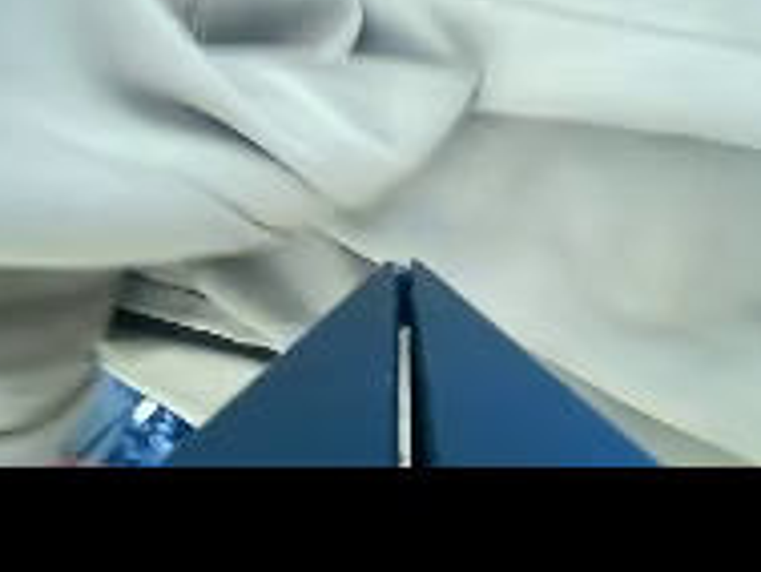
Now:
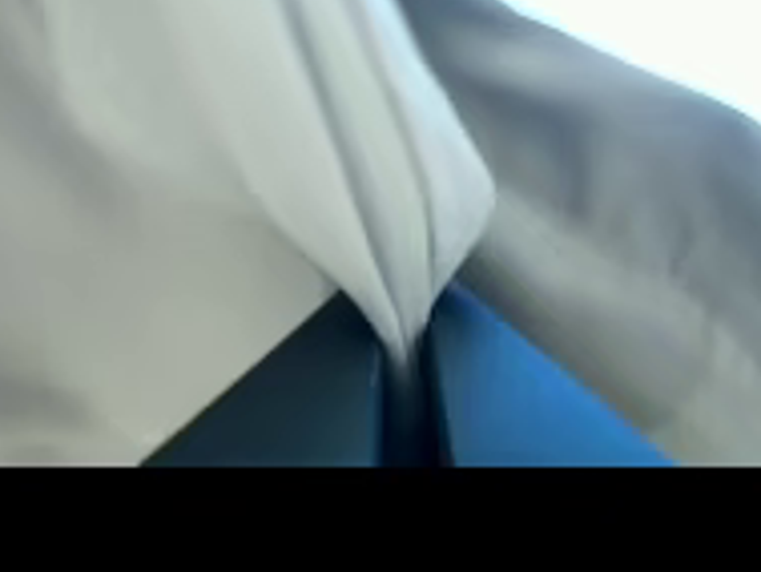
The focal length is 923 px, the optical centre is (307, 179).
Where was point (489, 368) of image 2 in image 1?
on the gripper
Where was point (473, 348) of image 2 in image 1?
on the gripper
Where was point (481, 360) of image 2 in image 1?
on the gripper
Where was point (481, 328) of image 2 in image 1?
on the gripper
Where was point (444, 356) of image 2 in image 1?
on the gripper
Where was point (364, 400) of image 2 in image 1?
on the gripper
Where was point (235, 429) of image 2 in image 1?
on the gripper
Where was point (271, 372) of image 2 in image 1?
on the gripper
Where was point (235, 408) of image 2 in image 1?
on the gripper
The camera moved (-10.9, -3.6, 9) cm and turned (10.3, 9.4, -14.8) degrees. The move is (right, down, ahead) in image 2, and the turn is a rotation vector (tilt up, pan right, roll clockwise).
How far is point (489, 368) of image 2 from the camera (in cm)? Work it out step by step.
In image 1: it moves with the camera, so can't triangulate
Depth by eye ~ 12.1 cm
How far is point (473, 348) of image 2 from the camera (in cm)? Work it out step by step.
In image 1: it moves with the camera, so can't triangulate
Depth by eye ~ 12.8 cm
